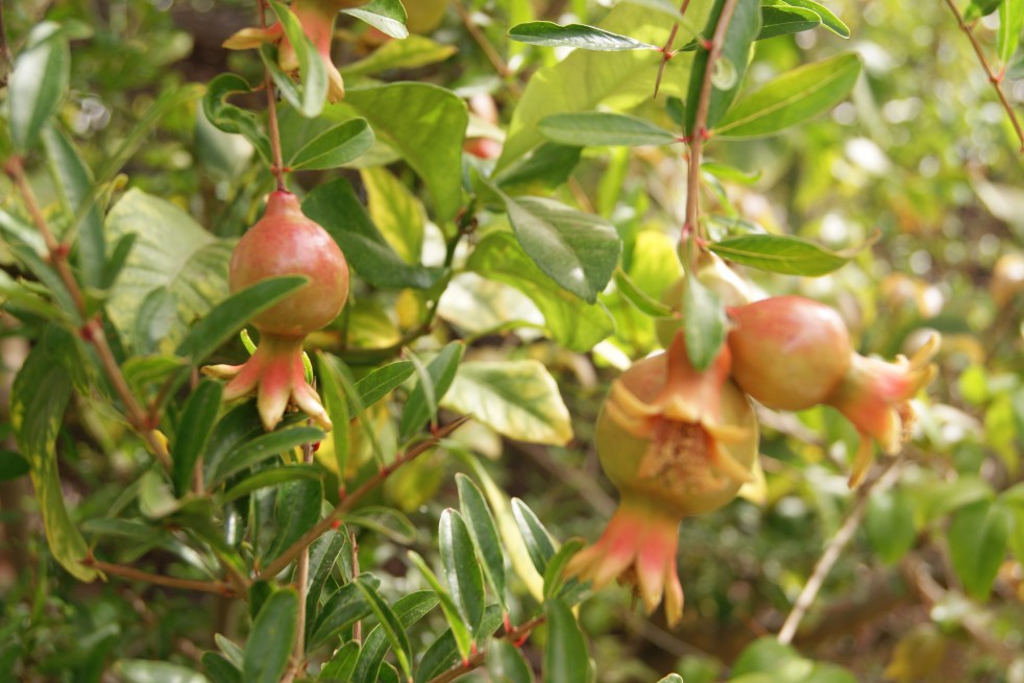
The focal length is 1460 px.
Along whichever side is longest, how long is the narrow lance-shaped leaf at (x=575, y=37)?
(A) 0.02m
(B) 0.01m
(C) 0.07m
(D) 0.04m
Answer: (D)
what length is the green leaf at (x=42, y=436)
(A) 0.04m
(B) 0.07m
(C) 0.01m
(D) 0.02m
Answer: (B)
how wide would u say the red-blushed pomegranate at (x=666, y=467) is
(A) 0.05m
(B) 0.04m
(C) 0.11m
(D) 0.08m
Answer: (B)
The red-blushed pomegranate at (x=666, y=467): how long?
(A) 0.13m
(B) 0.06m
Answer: (B)
